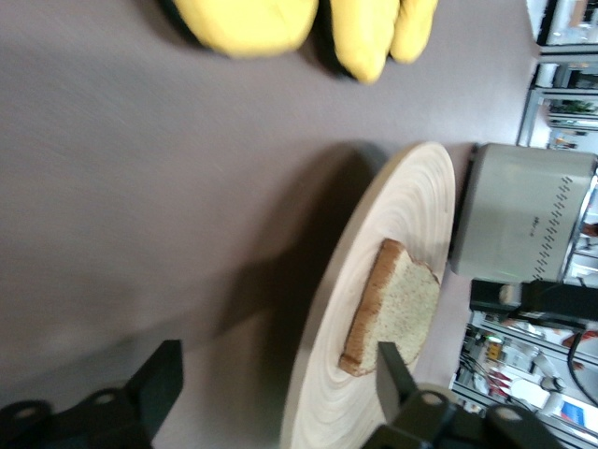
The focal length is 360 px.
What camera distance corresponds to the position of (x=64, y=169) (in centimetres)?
10.7

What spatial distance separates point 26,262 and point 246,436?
0.591ft

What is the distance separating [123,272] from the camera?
13.2cm

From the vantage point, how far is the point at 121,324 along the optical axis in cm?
13.6

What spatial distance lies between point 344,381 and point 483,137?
1.972 ft

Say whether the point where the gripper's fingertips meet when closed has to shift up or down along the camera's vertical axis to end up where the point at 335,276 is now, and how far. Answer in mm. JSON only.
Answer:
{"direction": "up", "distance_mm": 39}

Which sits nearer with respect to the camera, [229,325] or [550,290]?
[229,325]

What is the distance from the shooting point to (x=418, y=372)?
27.27 inches

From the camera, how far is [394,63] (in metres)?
0.28

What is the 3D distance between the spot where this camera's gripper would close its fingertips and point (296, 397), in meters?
0.02

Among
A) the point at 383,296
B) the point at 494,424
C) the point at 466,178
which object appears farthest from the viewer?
the point at 466,178

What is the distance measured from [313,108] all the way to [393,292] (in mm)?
133

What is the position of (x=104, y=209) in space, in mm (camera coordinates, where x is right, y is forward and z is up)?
(-66, 120, 7)

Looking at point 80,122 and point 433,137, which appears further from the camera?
point 433,137

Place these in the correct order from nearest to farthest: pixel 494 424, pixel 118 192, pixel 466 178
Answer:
pixel 494 424 → pixel 118 192 → pixel 466 178

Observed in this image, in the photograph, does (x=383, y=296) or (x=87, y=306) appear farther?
(x=383, y=296)

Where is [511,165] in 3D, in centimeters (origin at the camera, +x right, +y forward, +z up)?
(34.4, 59.0, 10.4)

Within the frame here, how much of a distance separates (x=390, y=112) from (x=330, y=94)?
0.10 m

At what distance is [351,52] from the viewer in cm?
18.3

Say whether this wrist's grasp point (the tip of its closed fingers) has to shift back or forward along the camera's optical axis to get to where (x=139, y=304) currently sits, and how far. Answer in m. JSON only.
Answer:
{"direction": "back", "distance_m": 0.024}

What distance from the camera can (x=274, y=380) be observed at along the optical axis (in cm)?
24.1

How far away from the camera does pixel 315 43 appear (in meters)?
0.19

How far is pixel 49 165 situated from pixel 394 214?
211mm

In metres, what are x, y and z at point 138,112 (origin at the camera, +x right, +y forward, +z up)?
(-0.055, 0.122, 0.039)

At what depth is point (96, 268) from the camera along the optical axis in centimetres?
12.3

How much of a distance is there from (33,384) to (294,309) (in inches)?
5.95

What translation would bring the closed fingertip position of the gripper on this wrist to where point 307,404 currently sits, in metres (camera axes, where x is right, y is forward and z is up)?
(0.014, 0.029, -0.032)
